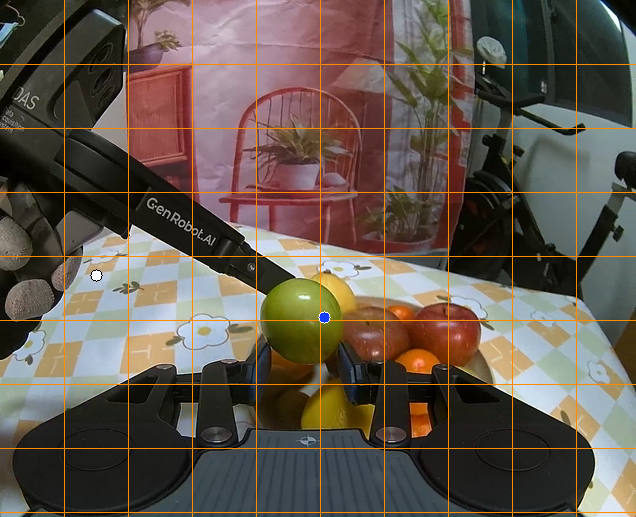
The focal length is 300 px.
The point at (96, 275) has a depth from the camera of 0.370 metres.
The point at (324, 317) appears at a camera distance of 0.125 metres.
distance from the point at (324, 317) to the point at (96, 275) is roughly 0.407 metres
